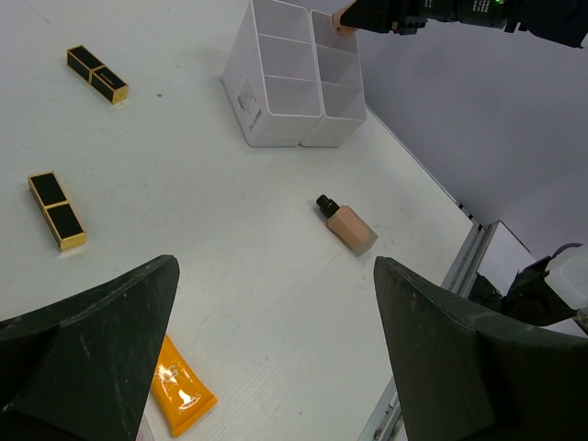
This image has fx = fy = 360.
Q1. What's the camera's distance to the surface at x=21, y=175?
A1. 353 millimetres

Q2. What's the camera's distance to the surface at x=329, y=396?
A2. 398 millimetres

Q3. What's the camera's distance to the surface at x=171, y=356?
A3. 325 millimetres

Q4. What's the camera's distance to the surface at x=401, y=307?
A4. 115 millimetres

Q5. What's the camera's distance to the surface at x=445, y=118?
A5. 720 millimetres

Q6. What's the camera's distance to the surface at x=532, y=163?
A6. 670 millimetres

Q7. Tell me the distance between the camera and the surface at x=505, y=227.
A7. 756 millimetres

